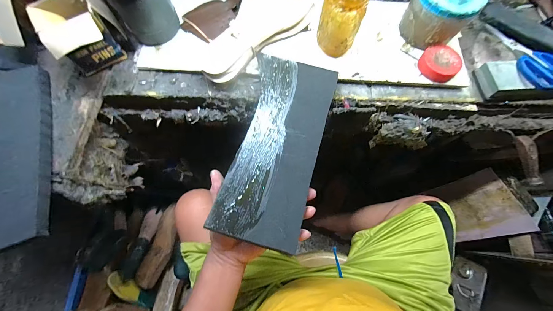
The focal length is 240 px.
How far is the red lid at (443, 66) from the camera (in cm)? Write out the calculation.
Endpoints: (417, 64), (462, 64)
Physical size ~ 8.2 cm
Apparent size = 462 - 417 = 45 px
Distance = focal length * physical size / apparent size = 240 * 8.2 / 45 = 43.7 cm
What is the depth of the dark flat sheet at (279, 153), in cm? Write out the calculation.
Endpoints: (302, 62), (250, 243)
Physical size ~ 29.1 cm
Apparent size = sqrt((302 - 250)**2 + (243 - 62)**2) = 188 px
Distance = focal length * physical size / apparent size = 240 * 29.1 / 188 = 37.1 cm
